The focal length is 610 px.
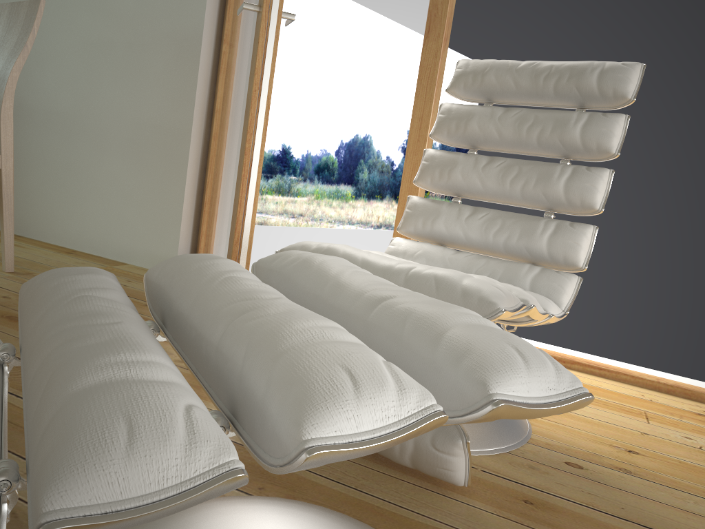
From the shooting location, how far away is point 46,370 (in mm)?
485

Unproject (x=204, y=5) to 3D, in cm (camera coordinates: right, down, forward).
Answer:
(-62, -101, 256)

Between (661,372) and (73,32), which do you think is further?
(73,32)

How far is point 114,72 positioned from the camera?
2787 mm

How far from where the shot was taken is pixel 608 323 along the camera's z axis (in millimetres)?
2085

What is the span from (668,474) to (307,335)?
1.21 metres

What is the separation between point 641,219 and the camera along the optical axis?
2029 millimetres

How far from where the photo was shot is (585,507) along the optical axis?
1.16m

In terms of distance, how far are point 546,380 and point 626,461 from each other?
1057 millimetres

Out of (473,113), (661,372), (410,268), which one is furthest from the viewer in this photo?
(661,372)

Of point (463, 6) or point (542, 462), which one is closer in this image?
point (542, 462)

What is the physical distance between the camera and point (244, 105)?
203 cm

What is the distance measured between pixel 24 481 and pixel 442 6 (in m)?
2.17

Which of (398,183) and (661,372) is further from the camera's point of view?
(398,183)

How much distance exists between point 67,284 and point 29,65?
283cm

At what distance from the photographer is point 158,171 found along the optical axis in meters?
2.70

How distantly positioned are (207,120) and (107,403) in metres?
2.43

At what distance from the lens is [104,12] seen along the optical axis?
2.80 metres

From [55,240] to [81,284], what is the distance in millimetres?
2595

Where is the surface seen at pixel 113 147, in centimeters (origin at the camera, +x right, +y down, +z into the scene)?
(-110, -45, 281)

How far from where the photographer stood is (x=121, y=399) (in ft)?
1.35

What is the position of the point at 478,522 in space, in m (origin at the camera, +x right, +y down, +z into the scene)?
(0.22, 0.48, 1.05)

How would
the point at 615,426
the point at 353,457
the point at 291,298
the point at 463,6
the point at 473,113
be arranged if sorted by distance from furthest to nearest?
the point at 463,6, the point at 473,113, the point at 615,426, the point at 291,298, the point at 353,457
